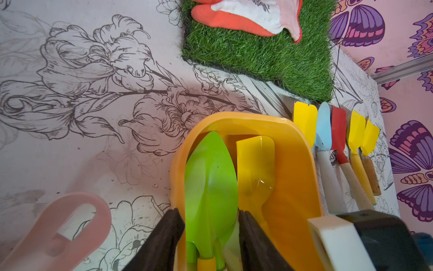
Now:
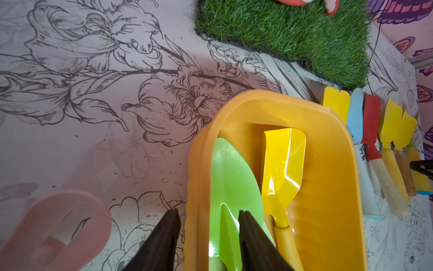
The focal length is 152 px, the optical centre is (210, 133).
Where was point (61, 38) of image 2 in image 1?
[68, 67]
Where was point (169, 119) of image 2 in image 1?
[160, 132]
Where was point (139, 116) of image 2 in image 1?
[134, 130]
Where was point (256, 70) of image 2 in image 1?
[235, 88]
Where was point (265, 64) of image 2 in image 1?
[243, 83]
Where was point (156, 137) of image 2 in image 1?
[148, 148]
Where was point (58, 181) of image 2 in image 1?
[62, 188]
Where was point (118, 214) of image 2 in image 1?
[114, 217]
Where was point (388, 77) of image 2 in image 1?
[353, 91]
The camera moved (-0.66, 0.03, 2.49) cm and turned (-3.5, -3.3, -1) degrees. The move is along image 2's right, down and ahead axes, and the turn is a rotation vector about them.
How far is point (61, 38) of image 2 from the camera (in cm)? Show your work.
Same point in image 1: (68, 67)
Lens distortion: small, but non-square pixels can throw off triangulation
Depth ≈ 11.1 cm
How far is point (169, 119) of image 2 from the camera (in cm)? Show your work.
Same point in image 1: (160, 132)
Lens distortion: small
Corrected for the turn = (160, 132) rotated by (3.5, 3.3, 1) degrees = (170, 122)
Parallax in y = 122 − 119 = 3 px, too small to triangulate
Depth ≈ 13.8 cm
